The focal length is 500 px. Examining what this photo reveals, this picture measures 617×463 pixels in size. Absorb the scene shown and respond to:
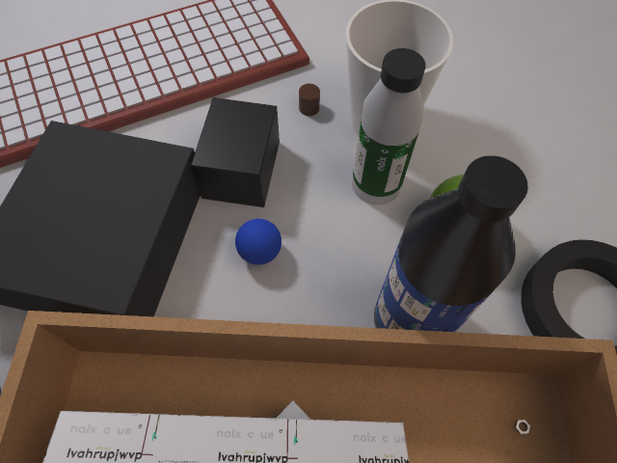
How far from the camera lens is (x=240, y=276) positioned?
0.442m

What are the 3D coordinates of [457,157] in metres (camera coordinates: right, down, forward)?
(0.149, -0.074, 0.502)

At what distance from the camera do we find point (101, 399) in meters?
0.391

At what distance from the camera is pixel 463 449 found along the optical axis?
37.5 centimetres

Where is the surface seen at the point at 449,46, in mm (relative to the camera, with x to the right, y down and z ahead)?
(118, -154, 419)

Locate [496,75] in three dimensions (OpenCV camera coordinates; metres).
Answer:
(0.208, -0.172, 0.554)

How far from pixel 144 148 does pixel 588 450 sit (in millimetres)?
413

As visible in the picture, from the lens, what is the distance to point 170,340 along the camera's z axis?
366 mm

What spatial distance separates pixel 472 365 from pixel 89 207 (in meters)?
0.325

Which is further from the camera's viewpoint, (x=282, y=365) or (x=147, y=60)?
(x=147, y=60)

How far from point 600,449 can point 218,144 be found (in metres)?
0.368

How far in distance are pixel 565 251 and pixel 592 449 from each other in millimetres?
160

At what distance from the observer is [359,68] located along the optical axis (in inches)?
16.58

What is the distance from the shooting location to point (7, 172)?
19.27 inches

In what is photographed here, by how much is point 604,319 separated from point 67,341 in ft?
1.432

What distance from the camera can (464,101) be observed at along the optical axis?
1.758ft

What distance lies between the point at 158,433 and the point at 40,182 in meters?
0.232

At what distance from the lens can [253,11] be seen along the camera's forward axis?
572 mm

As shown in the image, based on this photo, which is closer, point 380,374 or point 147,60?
point 380,374

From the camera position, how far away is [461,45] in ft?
1.885
